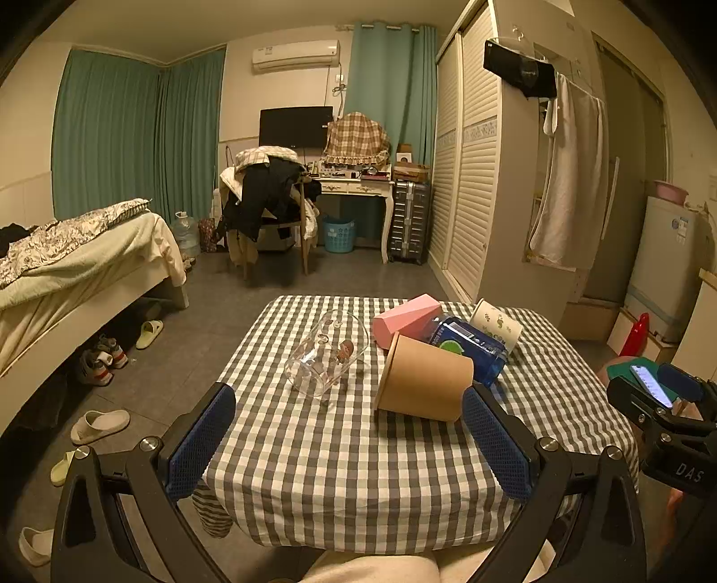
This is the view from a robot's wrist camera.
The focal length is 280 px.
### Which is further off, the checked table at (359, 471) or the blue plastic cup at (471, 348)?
The blue plastic cup lies farther out.

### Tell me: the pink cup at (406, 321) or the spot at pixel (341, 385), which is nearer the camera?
That would be the spot at pixel (341, 385).

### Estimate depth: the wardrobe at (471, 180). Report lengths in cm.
That's 145.1 centimeters.

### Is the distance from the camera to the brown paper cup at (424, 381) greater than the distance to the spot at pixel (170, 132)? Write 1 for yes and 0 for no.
0

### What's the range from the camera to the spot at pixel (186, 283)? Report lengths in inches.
Roughly 72.9 inches.

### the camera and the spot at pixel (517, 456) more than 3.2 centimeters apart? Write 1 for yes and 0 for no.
1

